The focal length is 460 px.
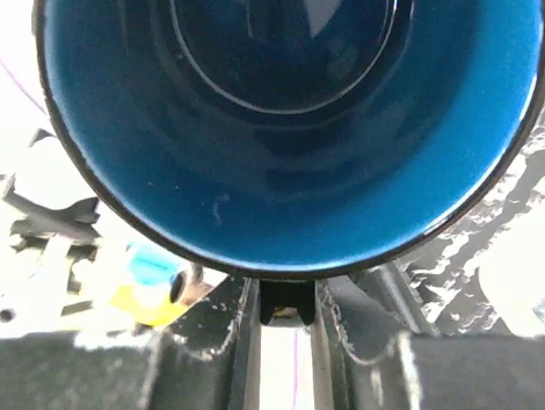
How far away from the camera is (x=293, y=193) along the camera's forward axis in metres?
0.122

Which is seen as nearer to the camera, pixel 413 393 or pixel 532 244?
pixel 413 393

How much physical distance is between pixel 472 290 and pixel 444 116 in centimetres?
39.6

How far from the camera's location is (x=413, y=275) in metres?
0.523

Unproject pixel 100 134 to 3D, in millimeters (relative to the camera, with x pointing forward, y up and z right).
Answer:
(94, 15, -35)

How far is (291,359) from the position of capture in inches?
24.92

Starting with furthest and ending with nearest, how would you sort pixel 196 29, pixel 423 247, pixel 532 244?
pixel 423 247, pixel 532 244, pixel 196 29

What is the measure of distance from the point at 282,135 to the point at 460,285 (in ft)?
1.276

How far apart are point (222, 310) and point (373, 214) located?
0.133ft

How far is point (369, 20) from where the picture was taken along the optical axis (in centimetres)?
14.3

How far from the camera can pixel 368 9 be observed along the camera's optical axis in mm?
142

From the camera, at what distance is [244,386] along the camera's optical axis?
2.76 inches

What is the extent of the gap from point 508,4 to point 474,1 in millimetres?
15

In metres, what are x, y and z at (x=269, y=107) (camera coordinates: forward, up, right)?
(0.156, 0.034, -0.001)

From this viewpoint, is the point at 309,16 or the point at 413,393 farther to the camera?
the point at 309,16

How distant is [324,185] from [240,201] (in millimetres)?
23

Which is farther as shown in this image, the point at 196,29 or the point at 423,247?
the point at 423,247

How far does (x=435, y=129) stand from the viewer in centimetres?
10.9

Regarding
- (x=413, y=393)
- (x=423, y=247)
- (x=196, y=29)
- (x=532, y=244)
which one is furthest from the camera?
(x=423, y=247)

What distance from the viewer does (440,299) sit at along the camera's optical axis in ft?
1.578

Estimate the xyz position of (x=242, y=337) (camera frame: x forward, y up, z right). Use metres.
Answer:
(0.076, -0.022, -0.005)

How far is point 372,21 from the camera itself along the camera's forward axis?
14.2 cm
